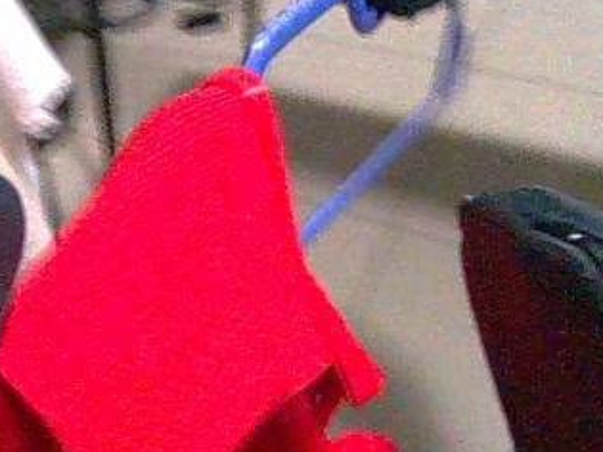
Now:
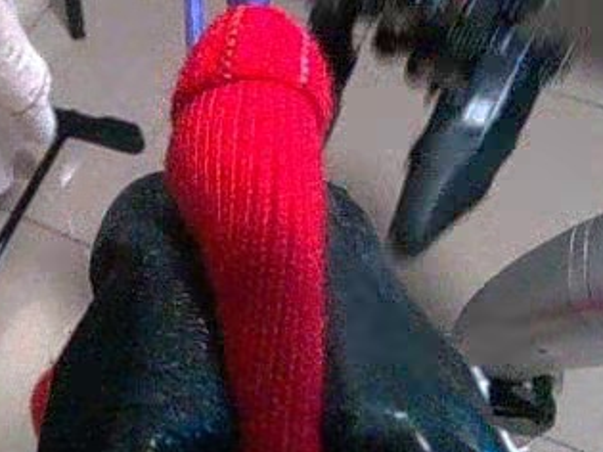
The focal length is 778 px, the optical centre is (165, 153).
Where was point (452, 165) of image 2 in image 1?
moved
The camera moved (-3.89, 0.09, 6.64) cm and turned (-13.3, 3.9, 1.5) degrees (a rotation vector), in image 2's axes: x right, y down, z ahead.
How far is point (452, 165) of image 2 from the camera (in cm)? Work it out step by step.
Same point in image 1: it moved, so can't triangulate
Estimated depth ≈ 23.1 cm
